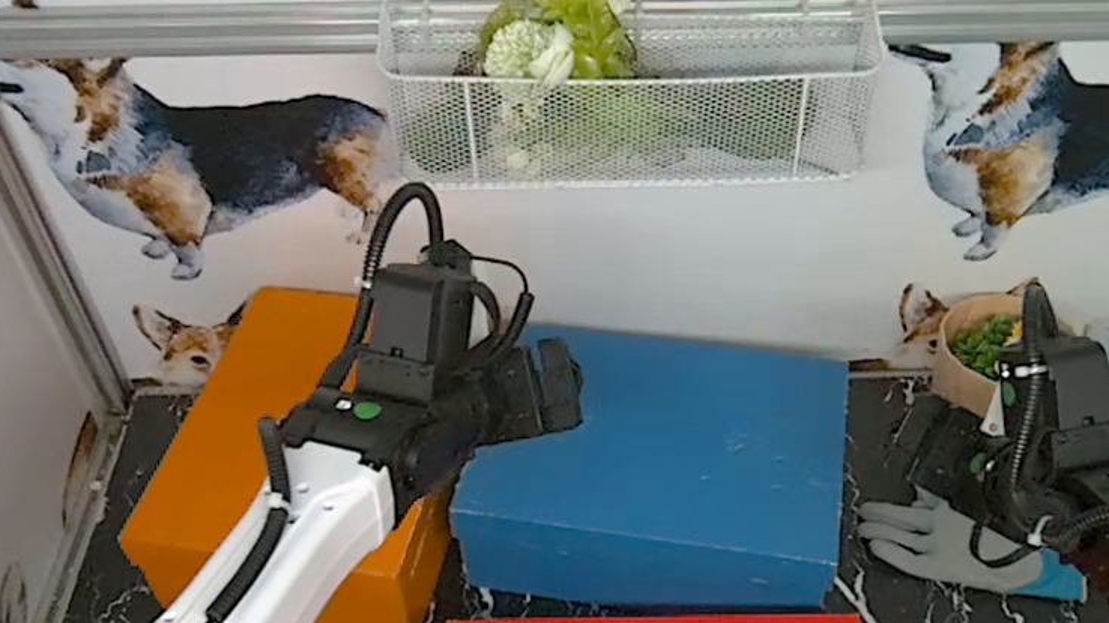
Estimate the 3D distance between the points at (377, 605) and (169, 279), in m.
0.453
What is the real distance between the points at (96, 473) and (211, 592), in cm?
78.5
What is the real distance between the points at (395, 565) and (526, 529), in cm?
12.1
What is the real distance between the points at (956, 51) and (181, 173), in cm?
72.8
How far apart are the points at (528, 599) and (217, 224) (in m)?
0.489
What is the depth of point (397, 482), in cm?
63.1
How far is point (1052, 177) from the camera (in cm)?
110.2
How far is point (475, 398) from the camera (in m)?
0.757
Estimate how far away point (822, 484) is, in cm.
99.8
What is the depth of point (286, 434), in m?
0.624
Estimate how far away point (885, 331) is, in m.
1.251
